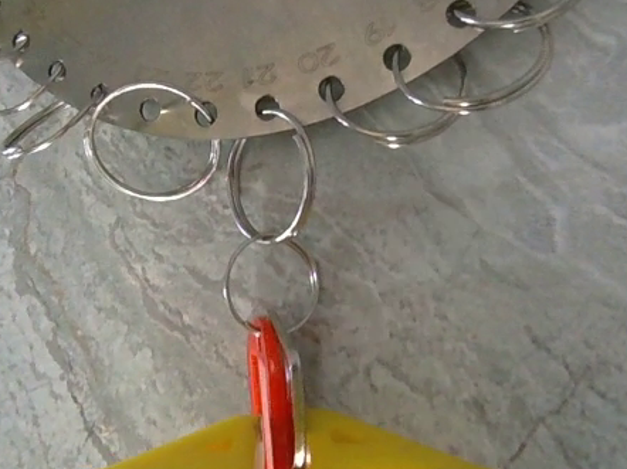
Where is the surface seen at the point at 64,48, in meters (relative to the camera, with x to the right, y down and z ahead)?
(-0.052, -0.039, 0.111)

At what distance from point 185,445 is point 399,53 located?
72 mm

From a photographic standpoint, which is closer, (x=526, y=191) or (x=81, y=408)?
(x=526, y=191)

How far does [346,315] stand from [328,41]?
4.9 centimetres

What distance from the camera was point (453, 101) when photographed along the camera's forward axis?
0.308 ft

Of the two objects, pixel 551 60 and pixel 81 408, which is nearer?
pixel 551 60

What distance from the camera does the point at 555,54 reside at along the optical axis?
0.296ft

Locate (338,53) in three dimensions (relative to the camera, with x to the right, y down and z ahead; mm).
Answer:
(4, -32, 99)

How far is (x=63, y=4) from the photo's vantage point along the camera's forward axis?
0.112m

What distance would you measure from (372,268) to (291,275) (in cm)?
1.5

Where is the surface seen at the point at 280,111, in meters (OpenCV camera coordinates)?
(-0.006, -0.022, 0.101)

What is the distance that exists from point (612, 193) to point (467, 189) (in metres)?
0.021

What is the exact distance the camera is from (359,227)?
9.9 centimetres

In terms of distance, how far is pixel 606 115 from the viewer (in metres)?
0.089

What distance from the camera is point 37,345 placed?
117 millimetres

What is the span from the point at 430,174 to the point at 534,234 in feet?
0.063

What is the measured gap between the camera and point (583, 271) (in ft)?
0.295

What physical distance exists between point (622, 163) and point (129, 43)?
0.091 meters

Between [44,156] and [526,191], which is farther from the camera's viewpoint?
[44,156]

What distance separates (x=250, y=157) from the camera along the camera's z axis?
104 millimetres

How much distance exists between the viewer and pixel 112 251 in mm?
112
